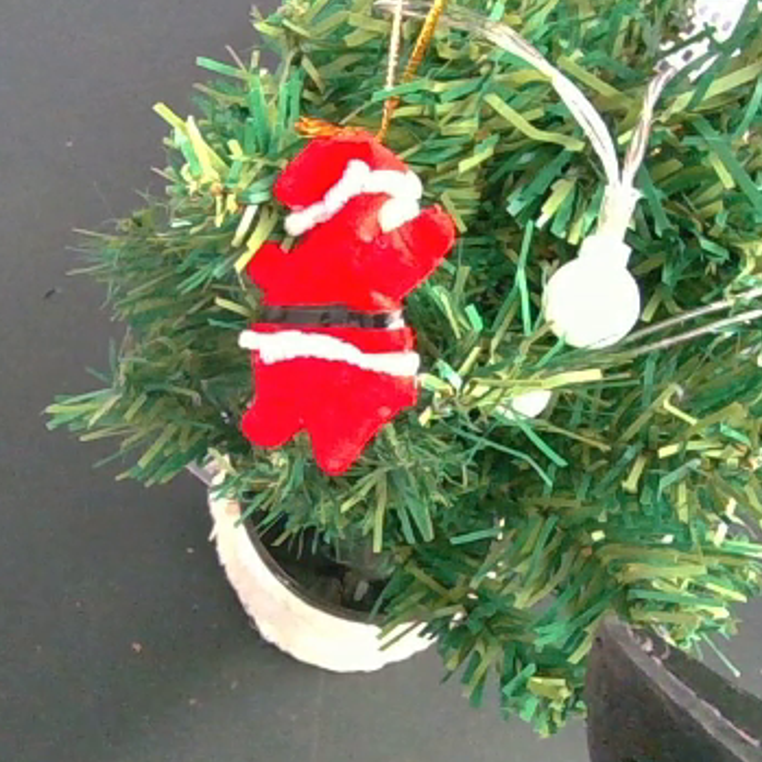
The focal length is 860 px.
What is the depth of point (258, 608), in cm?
33.1
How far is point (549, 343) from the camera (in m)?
0.145
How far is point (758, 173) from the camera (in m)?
0.158
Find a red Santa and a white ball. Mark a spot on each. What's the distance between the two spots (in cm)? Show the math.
Red Santa: at (337, 295), depth ≈ 14.3 cm
White ball: at (592, 300), depth ≈ 13.9 cm
Gap across the image ≈ 4.1 cm
Depth gap = 14.3 − 13.9 = 0.4 cm
Total distance = √(gap across the image² + depth gap²) = √(4.1² + 0.4²) = 4.1 cm
